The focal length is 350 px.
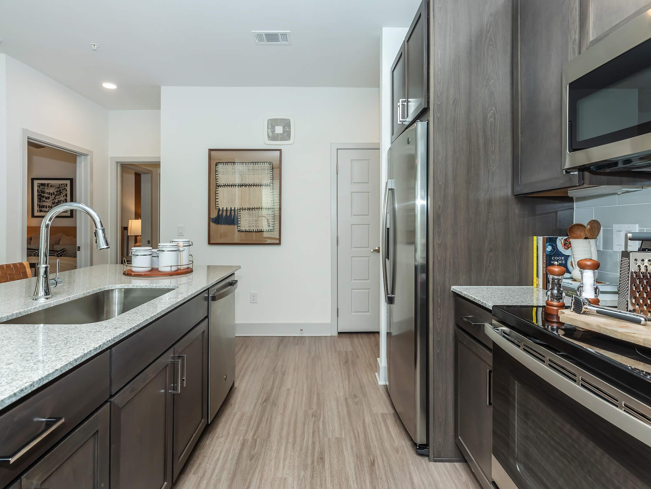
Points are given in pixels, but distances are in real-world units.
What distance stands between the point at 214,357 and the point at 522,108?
2.08 metres

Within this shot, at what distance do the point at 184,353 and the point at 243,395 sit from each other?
3.60ft

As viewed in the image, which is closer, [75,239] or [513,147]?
[513,147]

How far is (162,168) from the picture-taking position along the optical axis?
3.93m

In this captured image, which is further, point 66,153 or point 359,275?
point 66,153

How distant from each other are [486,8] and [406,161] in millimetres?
834

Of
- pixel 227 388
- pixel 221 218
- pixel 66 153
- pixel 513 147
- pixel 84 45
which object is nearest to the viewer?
pixel 513 147

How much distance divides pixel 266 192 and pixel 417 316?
2591 mm

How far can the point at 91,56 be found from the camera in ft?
10.7

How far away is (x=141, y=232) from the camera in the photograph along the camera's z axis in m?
5.98

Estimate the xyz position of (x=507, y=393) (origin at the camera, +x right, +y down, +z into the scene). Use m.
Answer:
(0.65, 0.53, 1.24)

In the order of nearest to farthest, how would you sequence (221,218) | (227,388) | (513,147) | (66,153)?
1. (513,147)
2. (227,388)
3. (221,218)
4. (66,153)

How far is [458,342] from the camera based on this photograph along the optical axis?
5.59 ft

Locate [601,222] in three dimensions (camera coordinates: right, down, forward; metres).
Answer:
(1.32, -0.11, 1.65)

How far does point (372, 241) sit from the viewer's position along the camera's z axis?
13.0 ft

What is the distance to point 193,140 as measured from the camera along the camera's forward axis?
3.94 m

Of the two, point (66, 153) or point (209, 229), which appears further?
point (66, 153)

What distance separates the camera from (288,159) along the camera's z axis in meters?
3.94

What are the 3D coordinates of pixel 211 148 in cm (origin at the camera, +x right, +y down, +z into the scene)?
(-125, -106, 392)

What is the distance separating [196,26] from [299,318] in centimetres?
289

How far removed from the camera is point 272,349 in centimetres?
350

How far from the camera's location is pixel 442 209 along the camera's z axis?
1744 mm

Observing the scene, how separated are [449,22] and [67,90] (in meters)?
4.19
